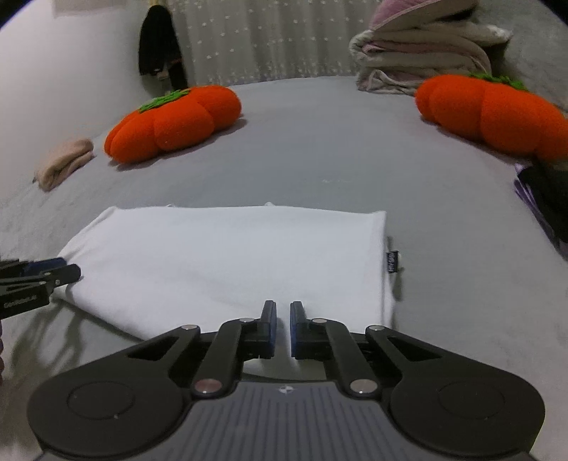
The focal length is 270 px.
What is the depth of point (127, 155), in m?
0.487
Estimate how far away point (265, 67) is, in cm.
204.1
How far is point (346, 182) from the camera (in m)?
0.322
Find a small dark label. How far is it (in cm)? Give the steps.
Position in the image: (391, 261)
Opposite edges: (392, 250), (392, 273)
Span in the image = 273 - 250 = 23 px
True span ~ 1.7 cm
Distance from the camera = focal length * true span / span in the image = 270 * 1.7 / 23 = 20.0 cm
